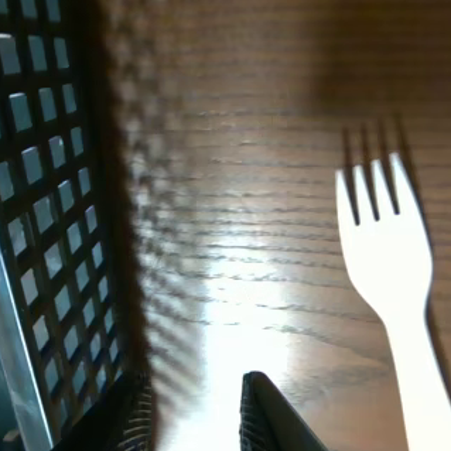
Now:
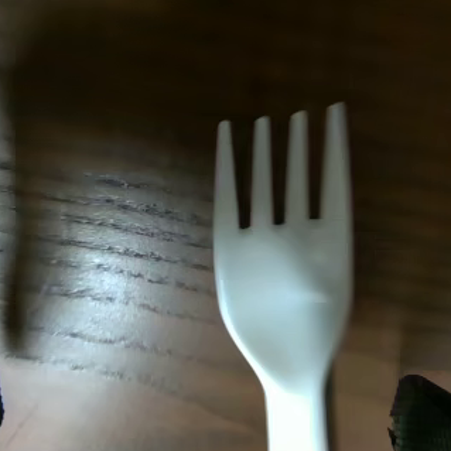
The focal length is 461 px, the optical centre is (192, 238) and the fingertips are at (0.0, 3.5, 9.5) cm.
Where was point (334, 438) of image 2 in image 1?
[445, 368]
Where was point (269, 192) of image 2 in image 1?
[368, 203]
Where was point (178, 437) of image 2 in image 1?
[337, 374]
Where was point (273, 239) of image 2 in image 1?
[377, 229]
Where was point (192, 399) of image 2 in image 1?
[341, 344]
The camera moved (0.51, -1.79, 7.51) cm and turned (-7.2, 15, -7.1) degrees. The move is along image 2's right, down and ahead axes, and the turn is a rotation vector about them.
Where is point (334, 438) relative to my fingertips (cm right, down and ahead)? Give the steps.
Match in image 1: (445, 368)
Lens distortion: small
Corrected for the turn = (445, 368) rotated by (7.2, -15, 7.1) degrees = (288, 318)
Disparity in y = 318 - 438 = -120 px
Pixels from centre = 318 - 238 = 80 px
Depth = (focal length * move down - pixels from centre * move ahead) / disparity = (461 * (-1.79) - 80 * 7.51) / (-120) = (-825.19 - 600.8) / (-120) = -1425.99 / (-120) = 11.9 cm
Right of the camera = (x - centre x) * depth / focal length = (334 - 192) * 11.9 / 461 = 3.7 cm
Down from the camera = (y - centre y) * depth / focal length = (438 - 238) * 11.9 / 461 = 5.2 cm
Offset = (right, down, depth) - fingertips = (3.7, 5.2, 11.9) - (0.0, 3.5, 9.5) = (3.7, 1.7, 2.4) cm
If I closed now, would that point be between the fingertips? no
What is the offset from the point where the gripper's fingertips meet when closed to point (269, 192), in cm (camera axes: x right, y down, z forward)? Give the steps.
Match in image 1: (368, 203)
Lens distortion: small
Corrected for the turn = (368, 203) rotated by (7.2, -15, 7.1) degrees = (248, 162)
Disparity in y = 162 - 192 = -30 px
Pixels from centre = 162 - 238 = -76 px
Depth = (focal length * move down - pixels from centre * move ahead) / disparity = (461 * (-1.79) - (-76) * 7.51) / (-30) = (-825.19 - (-570.76)) / (-30) = -254.43 / (-30) = 8.5 cm
Right of the camera = (x - centre x) * depth / focal length = (269 - 192) * 8.5 / 461 = 1.4 cm
Down from the camera = (y - centre y) * depth / focal length = (192 - 238) * 8.5 / 461 = -0.8 cm
Offset = (right, down, depth) - fingertips = (1.4, -0.8, 8.5) - (0.0, 3.5, 9.5) = (1.4, -4.3, -1.0) cm
If I closed now, would that point be between the fingertips? no
